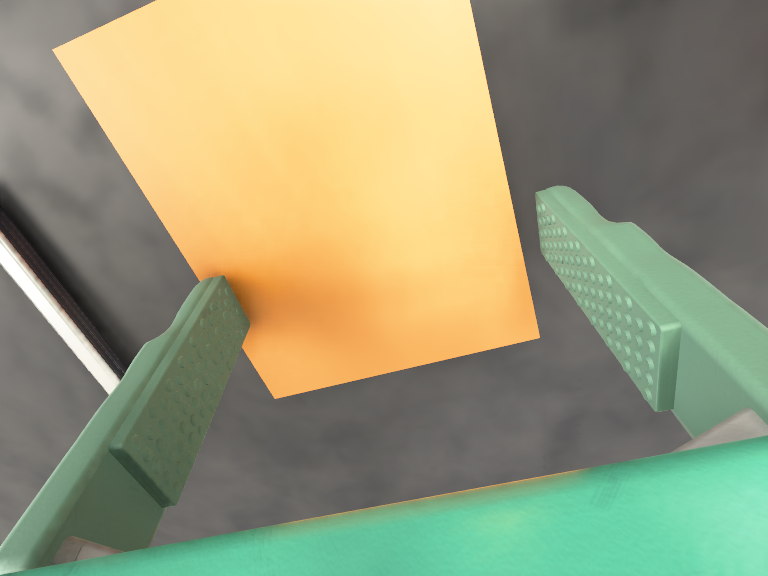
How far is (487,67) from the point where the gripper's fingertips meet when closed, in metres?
0.083

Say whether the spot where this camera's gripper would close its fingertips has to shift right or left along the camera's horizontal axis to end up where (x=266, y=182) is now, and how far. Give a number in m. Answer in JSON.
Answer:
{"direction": "left", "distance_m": 0.034}

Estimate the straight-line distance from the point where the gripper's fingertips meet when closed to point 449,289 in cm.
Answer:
2.5

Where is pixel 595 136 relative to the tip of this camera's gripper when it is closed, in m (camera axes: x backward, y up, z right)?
(-0.023, 0.050, 0.083)

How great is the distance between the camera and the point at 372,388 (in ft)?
0.795

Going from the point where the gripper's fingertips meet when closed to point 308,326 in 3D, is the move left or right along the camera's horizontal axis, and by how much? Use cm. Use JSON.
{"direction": "left", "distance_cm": 2.6}

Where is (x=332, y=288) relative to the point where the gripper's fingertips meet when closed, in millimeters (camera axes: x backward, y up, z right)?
(-3, -8, -17)

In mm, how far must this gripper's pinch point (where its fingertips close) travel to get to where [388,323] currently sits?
23

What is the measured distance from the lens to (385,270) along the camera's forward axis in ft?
0.474

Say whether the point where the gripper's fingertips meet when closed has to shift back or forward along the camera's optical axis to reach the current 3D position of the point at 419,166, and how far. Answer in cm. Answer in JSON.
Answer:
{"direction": "back", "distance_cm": 2.0}

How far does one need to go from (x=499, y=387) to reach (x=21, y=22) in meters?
0.258

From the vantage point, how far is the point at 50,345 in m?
0.238

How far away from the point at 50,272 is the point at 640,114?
0.872ft

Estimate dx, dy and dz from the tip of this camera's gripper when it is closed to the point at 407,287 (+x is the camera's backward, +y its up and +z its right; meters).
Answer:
(-0.001, -0.008, 0.009)

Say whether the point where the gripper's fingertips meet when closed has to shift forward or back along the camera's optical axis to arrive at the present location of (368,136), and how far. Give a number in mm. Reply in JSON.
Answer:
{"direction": "back", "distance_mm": 23}

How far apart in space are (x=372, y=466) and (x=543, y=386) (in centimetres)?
11.8

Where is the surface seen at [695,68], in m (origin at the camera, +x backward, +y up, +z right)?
(-0.155, 0.078, 0.111)

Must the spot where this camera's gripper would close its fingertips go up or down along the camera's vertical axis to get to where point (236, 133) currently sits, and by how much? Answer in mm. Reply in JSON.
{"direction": "up", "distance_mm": 36}

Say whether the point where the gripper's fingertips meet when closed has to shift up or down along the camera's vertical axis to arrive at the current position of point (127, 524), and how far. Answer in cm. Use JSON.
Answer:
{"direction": "down", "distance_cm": 5.6}

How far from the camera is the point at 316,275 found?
0.481 ft
